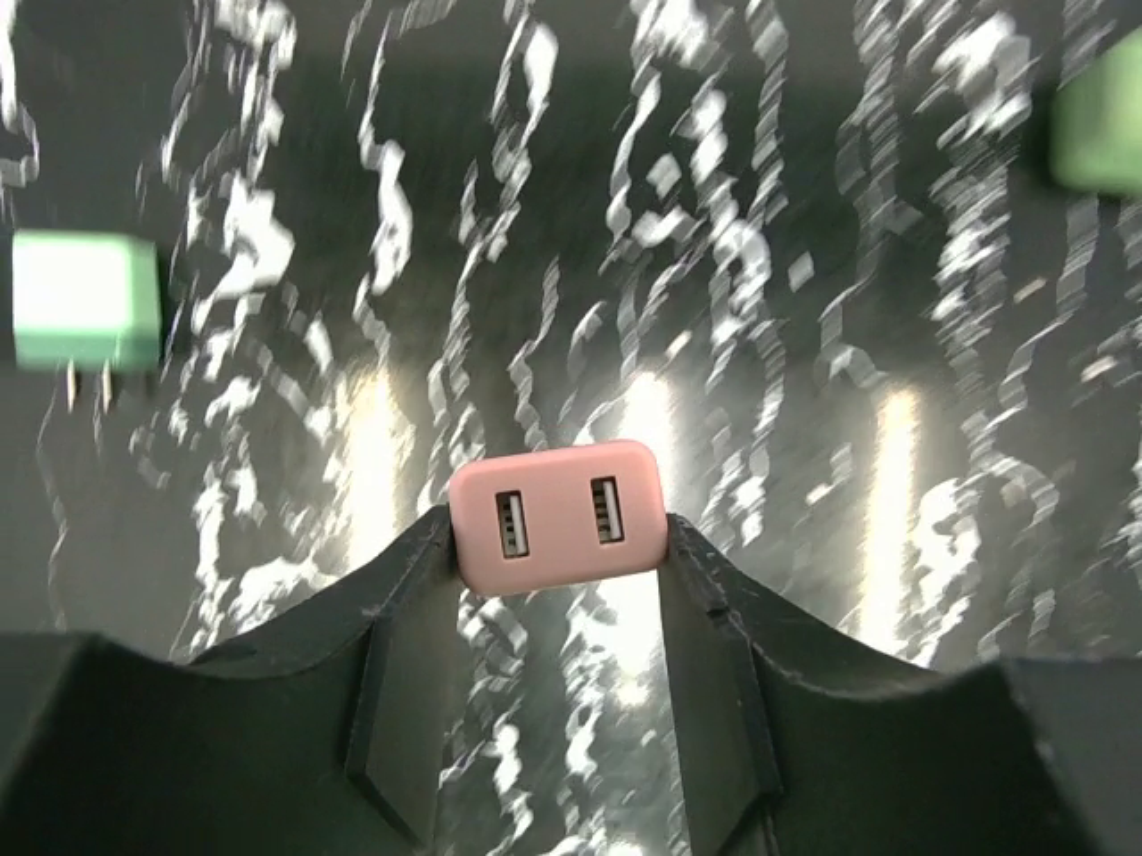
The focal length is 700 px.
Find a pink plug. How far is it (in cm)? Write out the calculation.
Position in the image: (561, 516)
Edge pixels: (455, 533), (663, 500)
Apparent size = √((663 − 455)² + (533 − 500)²) = 211 px
Actual size ≈ 3.9 cm
Distance from the camera = focal length × actual size ÷ apparent size = 700 × 3.9 ÷ 211 = 12.9 cm
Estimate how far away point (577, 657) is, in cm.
30.7
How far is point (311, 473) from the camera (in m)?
0.287
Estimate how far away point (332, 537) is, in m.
0.291
